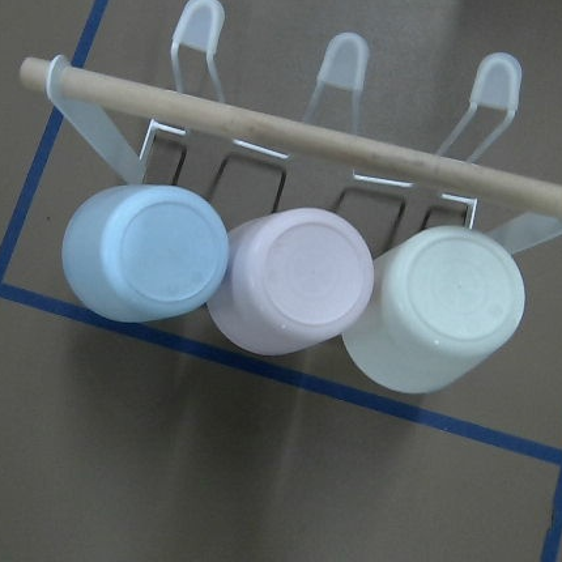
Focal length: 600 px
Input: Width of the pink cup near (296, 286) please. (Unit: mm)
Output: About 57 mm.
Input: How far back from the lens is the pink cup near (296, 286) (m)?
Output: Estimated at 0.252 m.
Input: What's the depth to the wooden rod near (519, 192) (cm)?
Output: I'd say 24.1 cm.
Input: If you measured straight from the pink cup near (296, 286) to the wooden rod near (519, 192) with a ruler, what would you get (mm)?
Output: roughly 97 mm
